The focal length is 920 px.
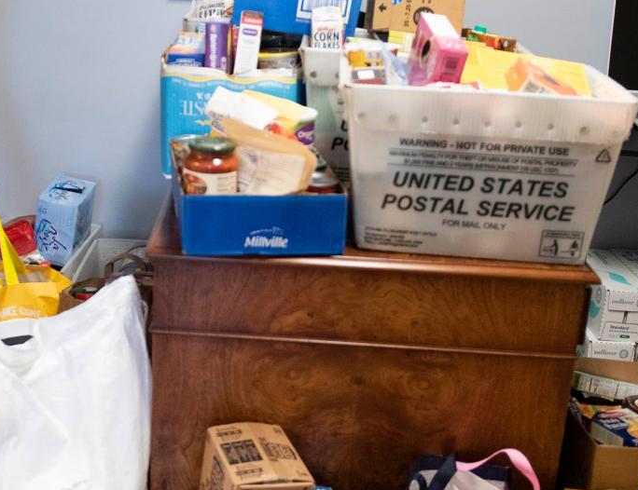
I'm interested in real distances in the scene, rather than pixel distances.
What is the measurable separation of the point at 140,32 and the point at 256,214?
1.73 m

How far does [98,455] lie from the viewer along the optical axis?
1439 millimetres

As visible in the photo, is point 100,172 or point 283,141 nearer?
point 283,141

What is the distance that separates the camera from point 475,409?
60.5 inches

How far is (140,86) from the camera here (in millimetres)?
2966

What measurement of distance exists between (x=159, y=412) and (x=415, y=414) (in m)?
0.42

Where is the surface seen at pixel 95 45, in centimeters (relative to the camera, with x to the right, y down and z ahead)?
(-72, -65, 292)

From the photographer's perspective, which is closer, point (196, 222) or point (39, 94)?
point (196, 222)

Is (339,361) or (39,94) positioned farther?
(39,94)

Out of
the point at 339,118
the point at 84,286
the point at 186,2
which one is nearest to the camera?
the point at 339,118

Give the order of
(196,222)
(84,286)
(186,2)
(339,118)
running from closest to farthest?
(196,222)
(339,118)
(84,286)
(186,2)

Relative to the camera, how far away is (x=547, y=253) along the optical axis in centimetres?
146

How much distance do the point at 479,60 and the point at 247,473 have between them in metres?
0.78

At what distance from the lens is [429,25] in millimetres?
1478

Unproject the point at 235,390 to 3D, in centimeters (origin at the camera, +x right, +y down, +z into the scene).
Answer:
(-14, 24, 151)

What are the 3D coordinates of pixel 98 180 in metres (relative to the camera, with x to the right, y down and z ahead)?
(-0.75, -0.22, 3.06)

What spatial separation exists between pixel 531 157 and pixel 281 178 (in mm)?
363

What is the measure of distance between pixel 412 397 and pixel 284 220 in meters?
0.38

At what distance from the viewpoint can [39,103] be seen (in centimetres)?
297

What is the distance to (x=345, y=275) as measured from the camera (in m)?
1.44

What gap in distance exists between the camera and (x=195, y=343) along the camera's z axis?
1.48 m

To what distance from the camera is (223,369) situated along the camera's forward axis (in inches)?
58.9

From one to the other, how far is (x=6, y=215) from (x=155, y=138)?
0.60m
